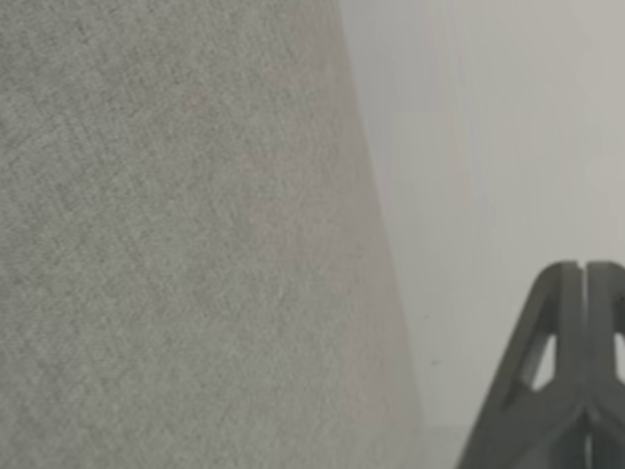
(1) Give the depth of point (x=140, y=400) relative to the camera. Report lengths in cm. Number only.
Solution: 23.7
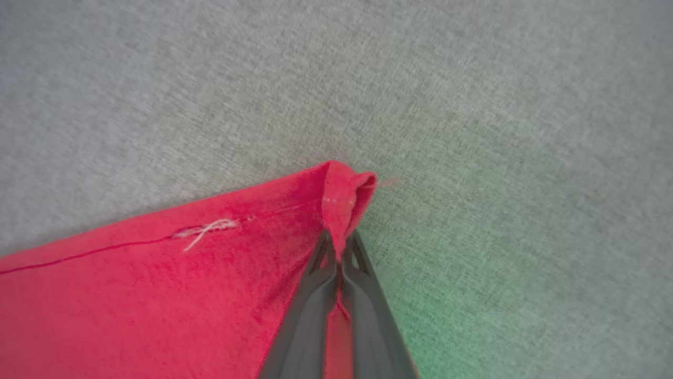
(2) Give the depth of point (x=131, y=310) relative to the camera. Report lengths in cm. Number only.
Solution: 9.9
